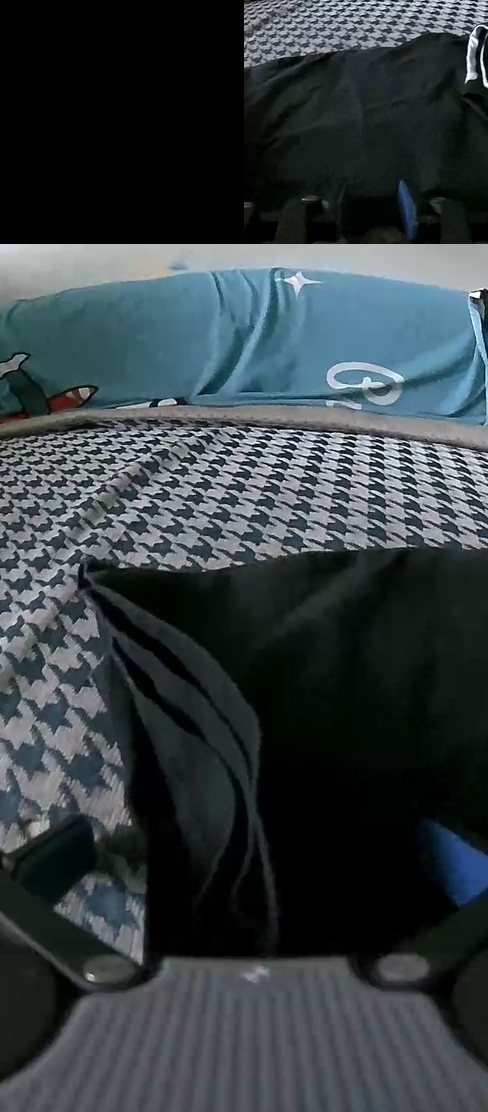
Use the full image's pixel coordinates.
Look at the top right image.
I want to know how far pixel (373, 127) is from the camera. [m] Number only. 0.222
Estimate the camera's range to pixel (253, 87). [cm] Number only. 29.3
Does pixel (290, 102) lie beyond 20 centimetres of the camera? yes
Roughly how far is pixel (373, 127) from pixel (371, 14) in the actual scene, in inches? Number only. 9.9
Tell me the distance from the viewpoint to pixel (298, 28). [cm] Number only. 41.9
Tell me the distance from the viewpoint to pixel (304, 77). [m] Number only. 0.294
